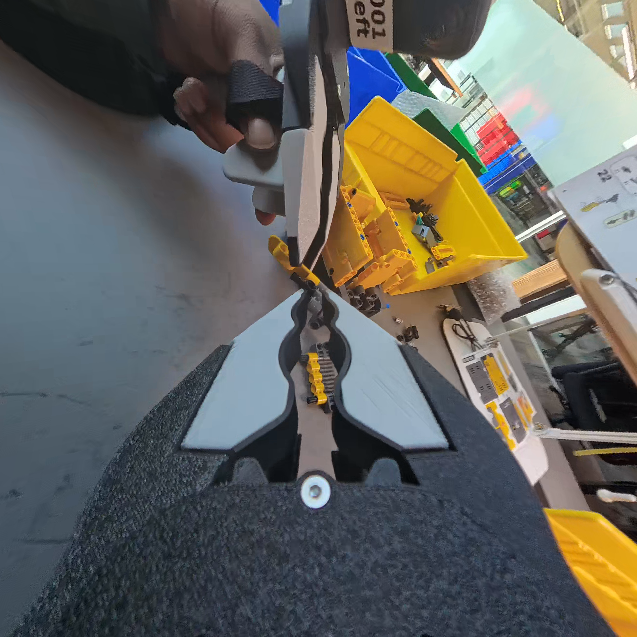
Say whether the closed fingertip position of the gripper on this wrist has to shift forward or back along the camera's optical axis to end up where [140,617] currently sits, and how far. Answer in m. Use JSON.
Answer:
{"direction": "back", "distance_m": 0.115}

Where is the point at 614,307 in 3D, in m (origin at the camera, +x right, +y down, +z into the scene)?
(0.281, -0.010, 0.253)

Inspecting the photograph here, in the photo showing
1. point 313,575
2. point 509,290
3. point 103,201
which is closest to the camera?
point 313,575

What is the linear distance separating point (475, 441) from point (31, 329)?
0.184m

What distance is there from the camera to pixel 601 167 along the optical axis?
10.79 inches

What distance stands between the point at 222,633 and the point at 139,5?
0.263 m

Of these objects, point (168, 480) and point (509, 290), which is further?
point (509, 290)

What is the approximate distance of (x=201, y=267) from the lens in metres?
0.193

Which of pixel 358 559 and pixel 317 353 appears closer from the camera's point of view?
pixel 358 559

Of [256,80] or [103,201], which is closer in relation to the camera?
[256,80]

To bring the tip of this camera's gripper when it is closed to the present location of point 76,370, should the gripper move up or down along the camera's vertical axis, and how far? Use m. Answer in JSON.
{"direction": "down", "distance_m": 0.039}

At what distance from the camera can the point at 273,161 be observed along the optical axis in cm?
14.6

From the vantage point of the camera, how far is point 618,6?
3.222 m

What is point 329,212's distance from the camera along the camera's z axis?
0.552 feet

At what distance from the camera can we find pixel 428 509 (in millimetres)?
49

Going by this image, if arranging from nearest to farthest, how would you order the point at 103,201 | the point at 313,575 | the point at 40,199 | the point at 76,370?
1. the point at 313,575
2. the point at 76,370
3. the point at 40,199
4. the point at 103,201

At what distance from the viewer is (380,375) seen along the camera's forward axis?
0.083 meters

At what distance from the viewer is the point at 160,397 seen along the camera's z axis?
144 millimetres

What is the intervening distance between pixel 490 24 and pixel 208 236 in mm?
6490

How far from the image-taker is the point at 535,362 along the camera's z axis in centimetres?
283.9

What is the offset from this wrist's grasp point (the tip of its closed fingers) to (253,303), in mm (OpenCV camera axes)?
(-50, 3, 54)

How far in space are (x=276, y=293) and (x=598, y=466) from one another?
11.321 feet

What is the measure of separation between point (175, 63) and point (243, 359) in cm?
20.8

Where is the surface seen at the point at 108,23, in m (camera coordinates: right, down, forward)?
(-0.125, -0.176, 0.160)

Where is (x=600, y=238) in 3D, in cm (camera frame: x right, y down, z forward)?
(28.0, -8.0, 26.6)

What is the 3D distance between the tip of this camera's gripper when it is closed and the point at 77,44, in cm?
24.3
